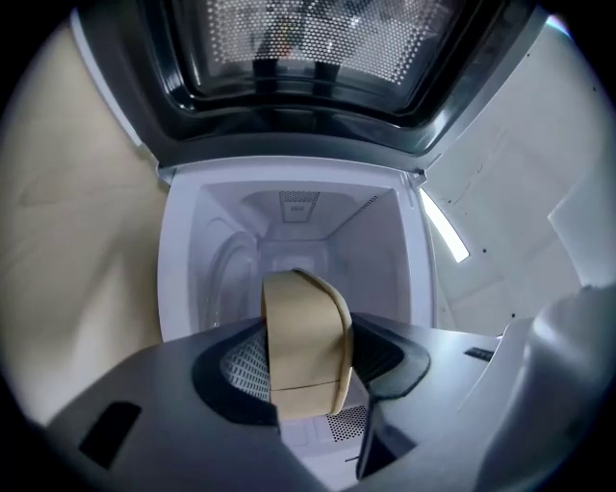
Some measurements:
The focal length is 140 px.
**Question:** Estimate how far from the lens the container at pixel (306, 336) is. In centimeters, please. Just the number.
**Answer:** 8.5

